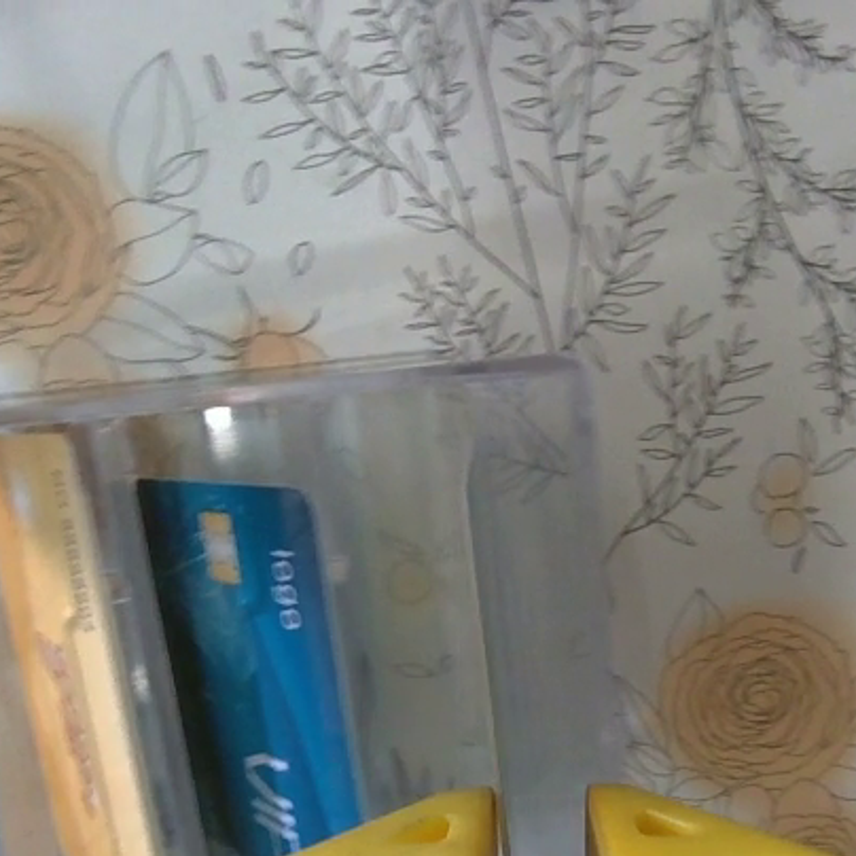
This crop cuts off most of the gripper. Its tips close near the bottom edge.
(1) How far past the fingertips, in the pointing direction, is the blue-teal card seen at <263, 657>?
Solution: Around 3.1 cm forward.
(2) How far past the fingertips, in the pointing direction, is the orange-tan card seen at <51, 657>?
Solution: Around 4.3 cm forward.
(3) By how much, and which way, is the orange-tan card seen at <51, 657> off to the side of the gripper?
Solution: Maybe 8.0 cm to the left.
